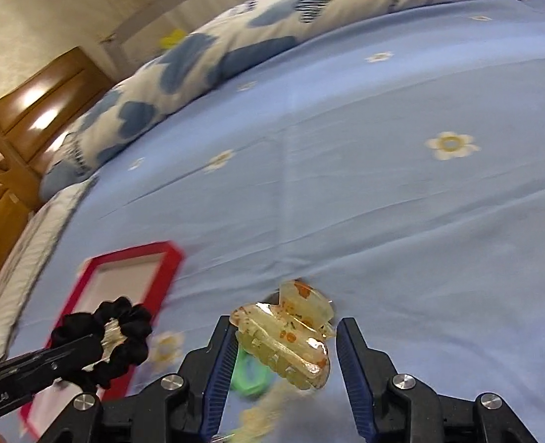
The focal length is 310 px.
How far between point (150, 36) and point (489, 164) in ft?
5.696

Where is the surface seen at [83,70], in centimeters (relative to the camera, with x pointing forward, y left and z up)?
(132.6, 106.5, 87.3)

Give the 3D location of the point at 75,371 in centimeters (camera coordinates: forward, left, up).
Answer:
(16.2, 14.0, -10.1)

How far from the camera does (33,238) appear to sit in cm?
65.5

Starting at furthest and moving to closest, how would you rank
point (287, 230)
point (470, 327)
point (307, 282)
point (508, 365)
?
point (287, 230)
point (307, 282)
point (470, 327)
point (508, 365)

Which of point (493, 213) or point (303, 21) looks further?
point (303, 21)

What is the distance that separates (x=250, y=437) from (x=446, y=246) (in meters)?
0.190

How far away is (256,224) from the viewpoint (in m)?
0.318

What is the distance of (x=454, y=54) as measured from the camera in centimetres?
38.0

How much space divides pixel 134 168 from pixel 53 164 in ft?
1.724

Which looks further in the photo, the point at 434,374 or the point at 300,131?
the point at 300,131

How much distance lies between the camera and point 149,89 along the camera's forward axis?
80.6cm

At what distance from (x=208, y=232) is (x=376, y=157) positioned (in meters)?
0.205

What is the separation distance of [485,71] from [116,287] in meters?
0.600

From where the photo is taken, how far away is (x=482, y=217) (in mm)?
194

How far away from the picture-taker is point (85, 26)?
1.394 m

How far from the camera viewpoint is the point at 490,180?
0.211 m

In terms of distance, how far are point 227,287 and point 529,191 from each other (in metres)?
0.281

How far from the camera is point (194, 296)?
290mm

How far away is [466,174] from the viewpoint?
0.748 ft

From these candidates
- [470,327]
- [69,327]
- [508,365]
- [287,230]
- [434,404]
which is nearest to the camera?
[434,404]

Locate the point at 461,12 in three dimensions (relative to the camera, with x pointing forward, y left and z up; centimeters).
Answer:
(50.6, -44.6, 52.4)

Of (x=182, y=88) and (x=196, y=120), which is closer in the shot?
(x=196, y=120)
